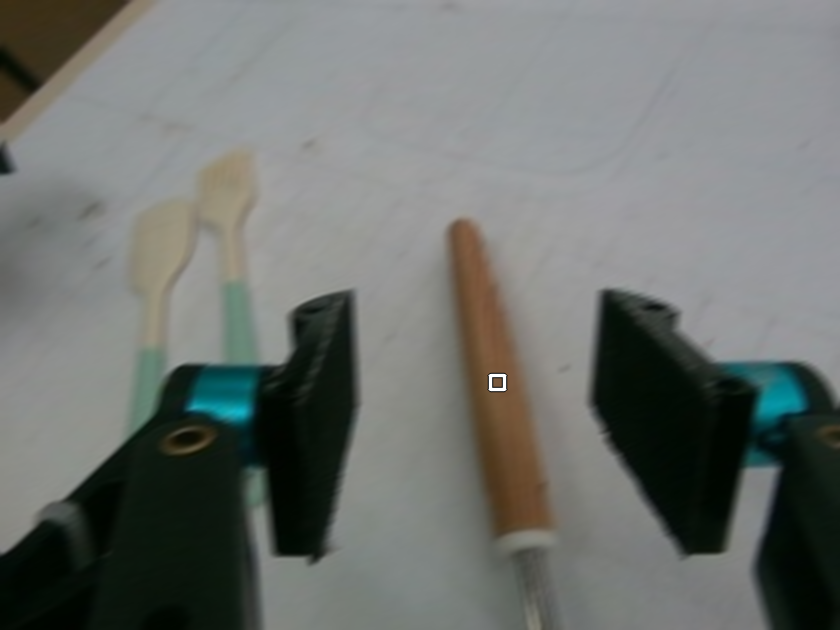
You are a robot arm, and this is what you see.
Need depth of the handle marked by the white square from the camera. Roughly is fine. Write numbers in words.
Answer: Eighteen centimetres
